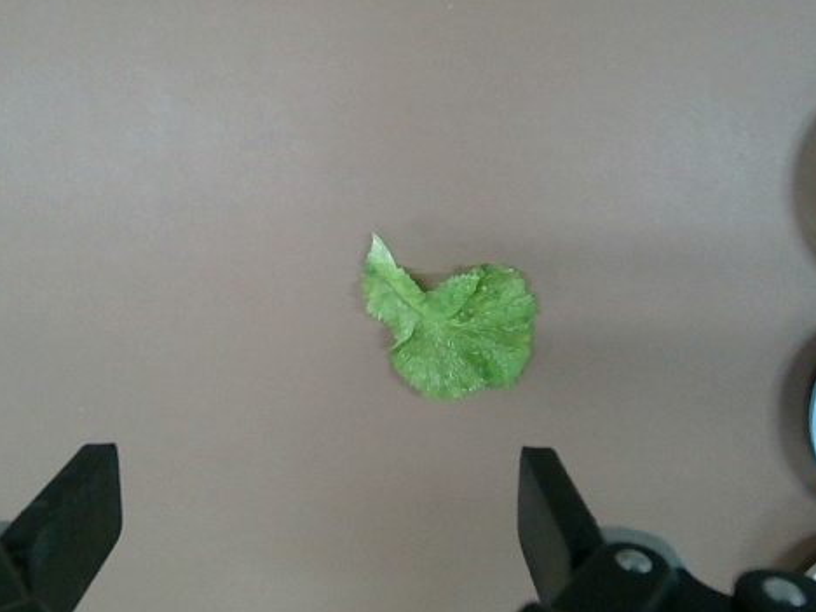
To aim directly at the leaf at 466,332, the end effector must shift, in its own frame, down.
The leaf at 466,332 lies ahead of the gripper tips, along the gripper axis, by 0.411 meters.
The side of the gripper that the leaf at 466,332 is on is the right.
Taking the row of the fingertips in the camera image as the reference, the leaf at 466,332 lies above it.
